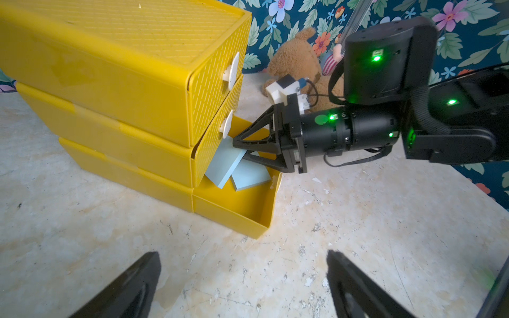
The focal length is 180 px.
quick depth q: does the yellow drawer seen at x=136, y=62 need to go farther from the cam or closer to the cam to get to the light blue sticky note seen at x=227, y=158? farther
is the light blue sticky note seen at x=227, y=158 on the left or right of the robot's hand in this shot? left
The yellow drawer seen at x=136, y=62 is where the light blue sticky note seen at x=227, y=158 has to end up. Which way does it move, left or right? left
With respect to the image's vertical axis, is the light blue sticky note seen at x=227, y=158 displaced down or up from the yellow drawer seen at x=136, y=62? down
